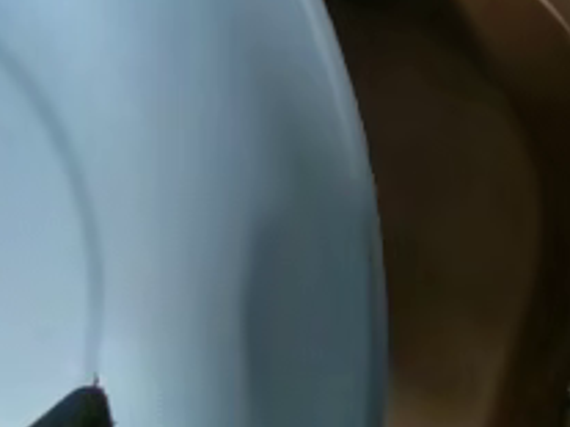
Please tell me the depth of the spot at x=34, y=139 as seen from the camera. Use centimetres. 14.3
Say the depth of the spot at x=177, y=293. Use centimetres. 13.8
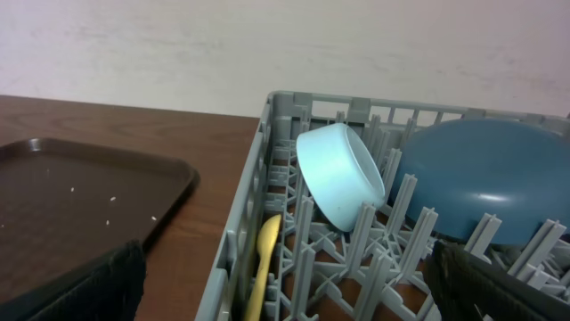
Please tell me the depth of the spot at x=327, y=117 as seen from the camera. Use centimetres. 48.7
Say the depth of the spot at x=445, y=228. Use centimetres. 28.8
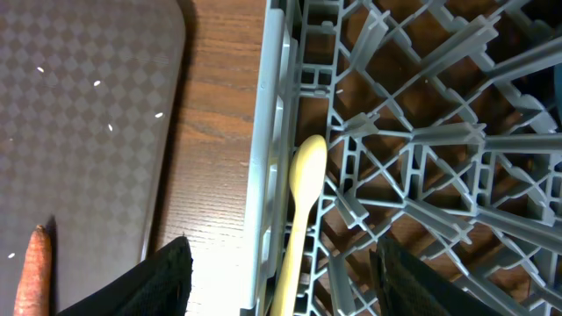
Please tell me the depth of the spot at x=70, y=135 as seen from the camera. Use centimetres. 26.6
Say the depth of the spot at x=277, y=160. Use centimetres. 17.7
